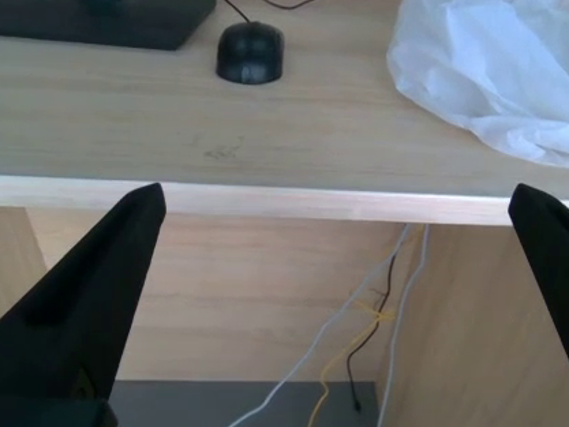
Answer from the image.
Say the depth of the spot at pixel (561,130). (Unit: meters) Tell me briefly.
The estimated depth of the spot at pixel (561,130) from the camera is 0.255 m.

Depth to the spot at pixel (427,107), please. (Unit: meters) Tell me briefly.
The camera is separated from the spot at pixel (427,107) by 0.311 m.

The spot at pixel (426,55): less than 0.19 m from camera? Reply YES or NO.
NO.

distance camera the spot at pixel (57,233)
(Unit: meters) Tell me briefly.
In this image, the depth of the spot at pixel (57,233) is roughly 0.854 m.

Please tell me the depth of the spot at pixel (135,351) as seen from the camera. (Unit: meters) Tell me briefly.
Looking through the camera, the spot at pixel (135,351) is about 1.105 m away.

